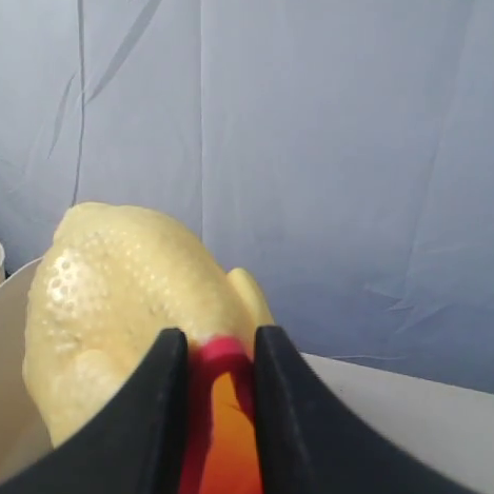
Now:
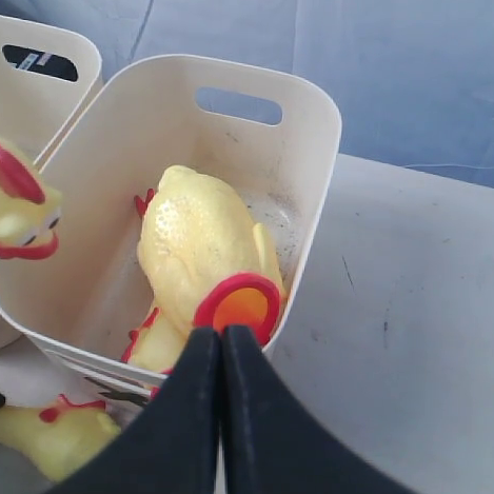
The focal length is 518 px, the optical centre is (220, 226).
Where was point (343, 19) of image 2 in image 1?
[244, 224]
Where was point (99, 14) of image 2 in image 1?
[22, 221]
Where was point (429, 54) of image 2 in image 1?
[321, 252]
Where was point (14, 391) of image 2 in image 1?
out of view
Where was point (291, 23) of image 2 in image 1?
[198, 227]
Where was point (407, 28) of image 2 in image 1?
[298, 231]
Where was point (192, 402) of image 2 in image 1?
on the gripper
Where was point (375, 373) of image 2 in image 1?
out of view
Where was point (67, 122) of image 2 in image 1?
out of view
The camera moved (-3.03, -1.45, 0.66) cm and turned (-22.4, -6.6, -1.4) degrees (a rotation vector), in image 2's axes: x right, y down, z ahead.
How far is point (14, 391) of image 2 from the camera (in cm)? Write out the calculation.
Match in image 1: out of view, so can't triangulate
Estimated depth ≈ 39.2 cm
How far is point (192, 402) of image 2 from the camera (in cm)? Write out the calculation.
Match in image 1: it moves with the camera, so can't triangulate
Estimated depth ≈ 8.3 cm
